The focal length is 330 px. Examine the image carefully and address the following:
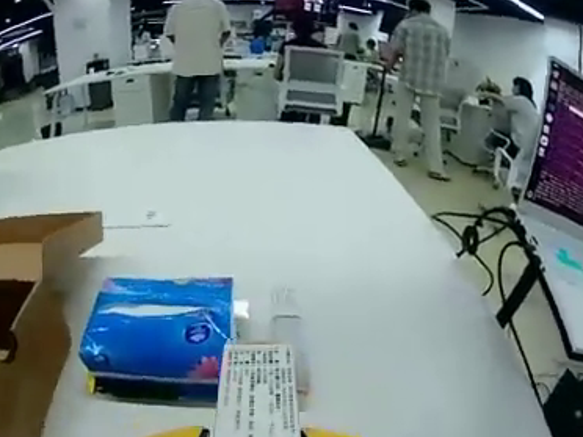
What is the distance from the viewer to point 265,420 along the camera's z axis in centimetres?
8.5

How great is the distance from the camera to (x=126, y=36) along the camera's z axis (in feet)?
14.711

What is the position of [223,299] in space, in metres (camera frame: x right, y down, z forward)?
(-0.059, 0.070, 0.276)

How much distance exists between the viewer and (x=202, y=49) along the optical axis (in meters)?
2.371

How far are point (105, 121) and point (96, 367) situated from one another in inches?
167.08

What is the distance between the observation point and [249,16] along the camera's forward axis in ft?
16.154

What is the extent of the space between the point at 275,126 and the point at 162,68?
8.528ft

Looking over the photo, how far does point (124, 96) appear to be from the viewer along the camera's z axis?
9.134 feet

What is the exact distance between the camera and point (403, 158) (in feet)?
10.115

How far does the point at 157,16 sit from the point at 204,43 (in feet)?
11.859

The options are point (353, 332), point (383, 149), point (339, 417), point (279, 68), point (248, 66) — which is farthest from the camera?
point (383, 149)

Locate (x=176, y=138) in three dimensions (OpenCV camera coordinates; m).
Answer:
(-0.300, -0.225, 0.839)

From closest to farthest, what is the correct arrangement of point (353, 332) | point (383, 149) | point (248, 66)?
point (353, 332), point (248, 66), point (383, 149)

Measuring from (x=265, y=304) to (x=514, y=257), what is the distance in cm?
239.8

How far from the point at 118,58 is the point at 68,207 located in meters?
5.287

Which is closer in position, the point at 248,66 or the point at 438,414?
the point at 438,414

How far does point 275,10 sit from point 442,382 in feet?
11.038

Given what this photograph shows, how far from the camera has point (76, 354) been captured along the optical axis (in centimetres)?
26.4

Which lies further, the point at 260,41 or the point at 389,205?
the point at 260,41

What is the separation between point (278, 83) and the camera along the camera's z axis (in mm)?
2569

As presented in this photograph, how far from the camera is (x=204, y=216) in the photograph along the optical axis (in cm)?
50.5

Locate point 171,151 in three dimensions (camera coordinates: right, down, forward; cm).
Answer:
(-28.1, -17.1, 75.2)

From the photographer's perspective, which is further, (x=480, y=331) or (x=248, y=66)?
(x=248, y=66)
